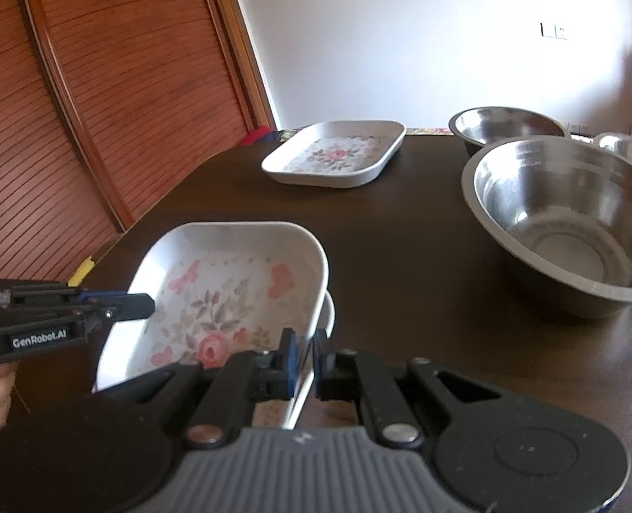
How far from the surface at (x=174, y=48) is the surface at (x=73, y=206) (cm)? 59.6
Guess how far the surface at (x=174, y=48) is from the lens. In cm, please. 84.8
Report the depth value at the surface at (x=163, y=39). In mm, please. 800
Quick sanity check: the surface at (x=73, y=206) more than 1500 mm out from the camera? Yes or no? No.
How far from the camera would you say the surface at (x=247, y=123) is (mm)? 1246
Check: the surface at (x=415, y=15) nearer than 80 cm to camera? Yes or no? No.
